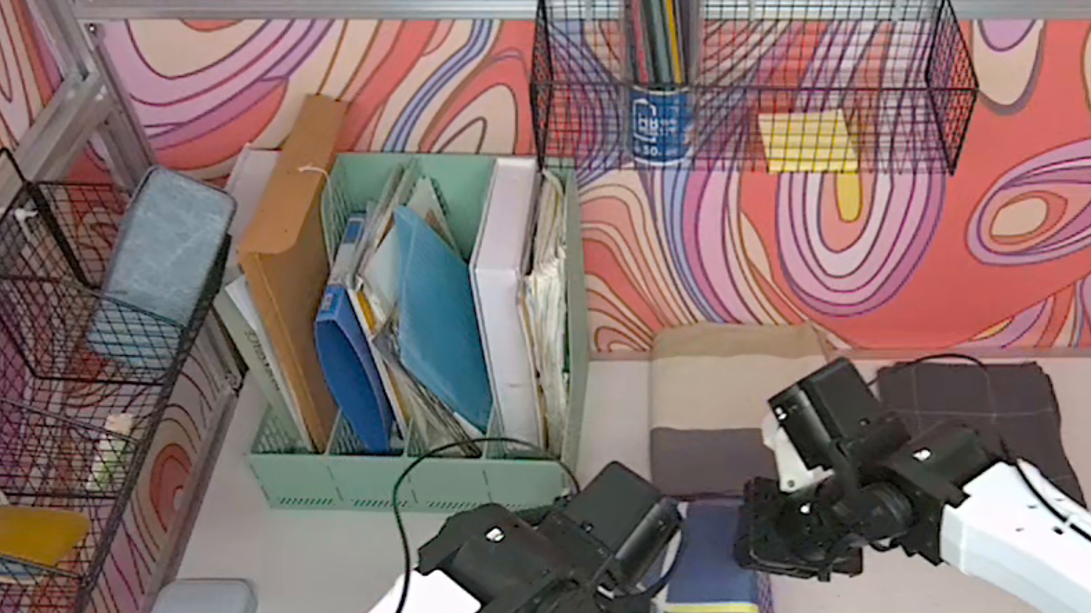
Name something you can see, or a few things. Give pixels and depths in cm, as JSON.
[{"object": "yellow sticky notes", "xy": [825, 142], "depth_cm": 92.9}, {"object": "brown envelope folder", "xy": [290, 243], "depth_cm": 84.6}, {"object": "blue folder in organizer", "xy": [344, 345], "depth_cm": 97.0}, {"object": "green file organizer", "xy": [452, 290], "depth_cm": 95.4}, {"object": "white binder in organizer", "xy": [497, 268], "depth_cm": 93.2}]
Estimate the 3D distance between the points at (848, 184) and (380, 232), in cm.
49.6
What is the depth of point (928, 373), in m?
1.199
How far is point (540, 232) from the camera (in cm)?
97.0
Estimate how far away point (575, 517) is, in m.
0.603
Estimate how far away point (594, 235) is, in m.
1.130
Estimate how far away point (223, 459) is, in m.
1.150
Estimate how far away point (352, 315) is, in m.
0.957
